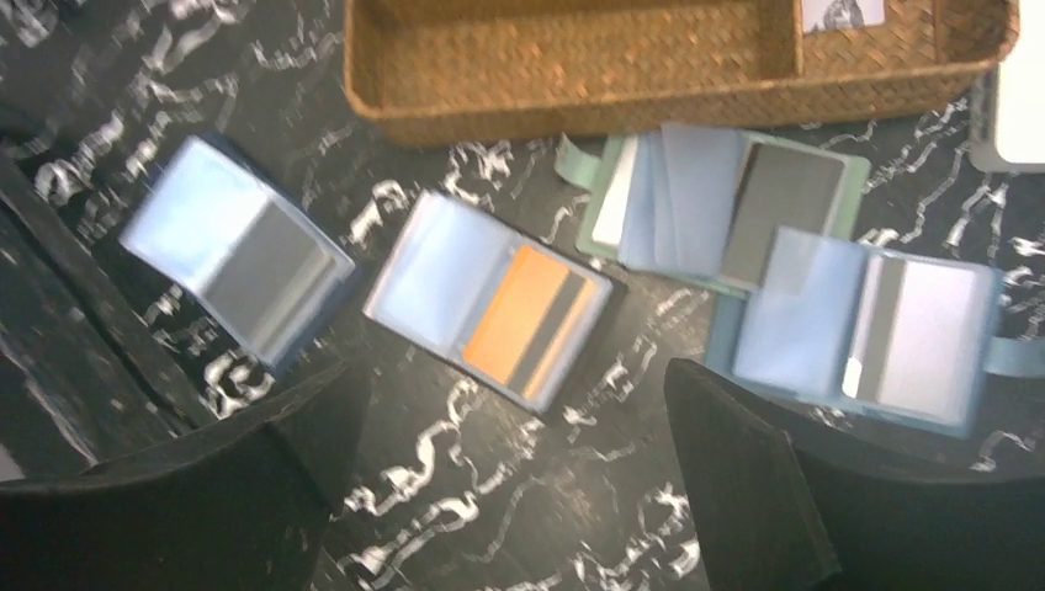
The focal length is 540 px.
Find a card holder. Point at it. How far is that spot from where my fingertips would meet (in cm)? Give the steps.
Where the fingertips would meet: pixel (516, 369), depth ≈ 14.9 cm
Card holder: pixel (481, 294), depth ≈ 35.2 cm
Ahead = object depth − fingertip depth = 35.2 − 14.9 = 20.3 cm
Right of the fingertips ≈ -2.6 cm
Down from the fingertips ≈ -2.3 cm
Total distance = √(ahead² + right² + down²) = √(20.3² + (-2.6)² + (-2.3)²) = 20.6 cm
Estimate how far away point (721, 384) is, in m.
0.116
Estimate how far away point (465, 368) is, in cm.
35.4
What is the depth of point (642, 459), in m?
0.348
